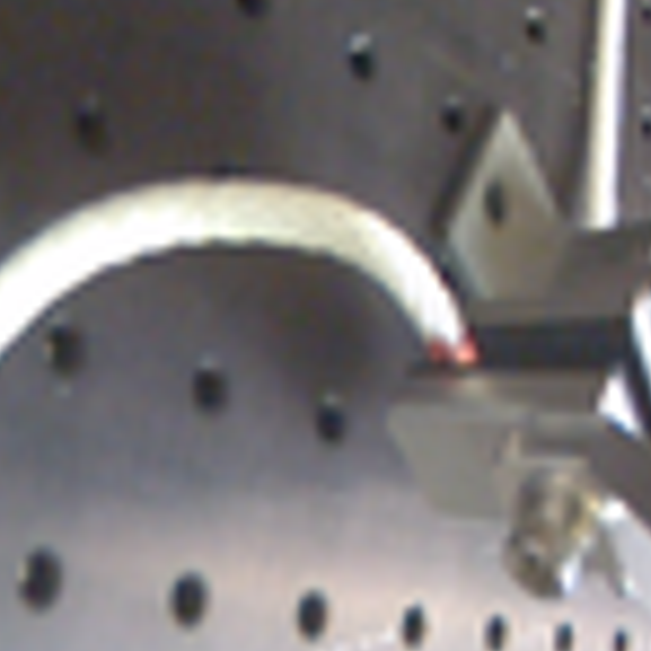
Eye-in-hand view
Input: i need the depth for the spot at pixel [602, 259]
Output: 18.7 centimeters
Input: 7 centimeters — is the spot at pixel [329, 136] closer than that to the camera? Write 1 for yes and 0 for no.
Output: 0
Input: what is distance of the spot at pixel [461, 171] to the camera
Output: 18.0 centimeters
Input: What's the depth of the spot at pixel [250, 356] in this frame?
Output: 14.6 centimeters
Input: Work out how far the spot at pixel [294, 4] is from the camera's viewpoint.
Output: 15.6 centimeters
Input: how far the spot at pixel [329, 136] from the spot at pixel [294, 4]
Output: 1.8 centimeters
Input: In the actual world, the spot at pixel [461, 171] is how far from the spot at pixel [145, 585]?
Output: 8.7 centimeters
